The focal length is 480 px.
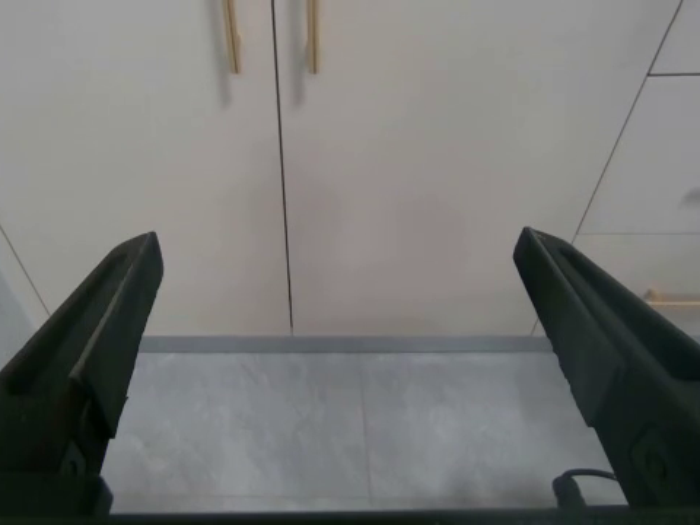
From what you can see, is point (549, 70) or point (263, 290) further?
point (263, 290)

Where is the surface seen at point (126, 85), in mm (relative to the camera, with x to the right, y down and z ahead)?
(-257, -204, 522)

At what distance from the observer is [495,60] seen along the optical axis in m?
0.511

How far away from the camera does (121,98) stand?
53.4cm

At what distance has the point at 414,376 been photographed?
93.2cm

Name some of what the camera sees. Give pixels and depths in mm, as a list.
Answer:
- double doors [283, 174]: 603 mm

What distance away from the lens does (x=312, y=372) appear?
36.36 inches

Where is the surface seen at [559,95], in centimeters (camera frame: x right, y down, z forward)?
(22.9, -18.4, 54.3)

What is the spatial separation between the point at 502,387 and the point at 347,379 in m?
0.293

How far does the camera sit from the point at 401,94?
1.738 feet

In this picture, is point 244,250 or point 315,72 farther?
point 244,250

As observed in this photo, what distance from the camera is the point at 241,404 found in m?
0.873

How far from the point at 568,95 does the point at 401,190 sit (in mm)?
211

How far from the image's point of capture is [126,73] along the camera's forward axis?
1.682 ft

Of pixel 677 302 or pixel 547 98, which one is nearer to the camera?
pixel 547 98

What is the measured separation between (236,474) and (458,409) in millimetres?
416

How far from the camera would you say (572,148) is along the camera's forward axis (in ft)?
1.937

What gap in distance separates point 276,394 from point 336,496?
0.696 ft
